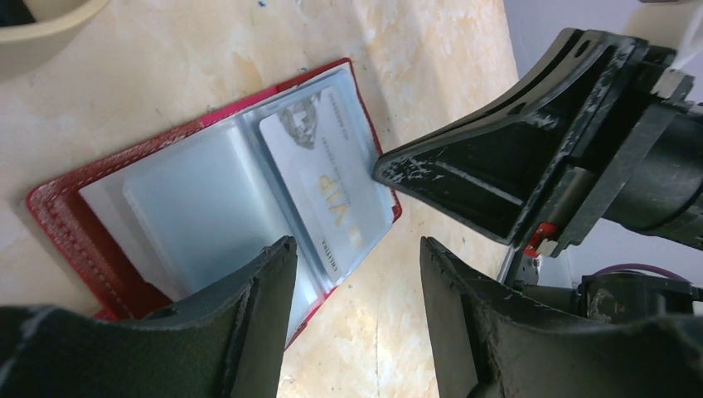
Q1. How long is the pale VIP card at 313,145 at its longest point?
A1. 3.5 inches

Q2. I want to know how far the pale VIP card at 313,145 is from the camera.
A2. 6.7 inches

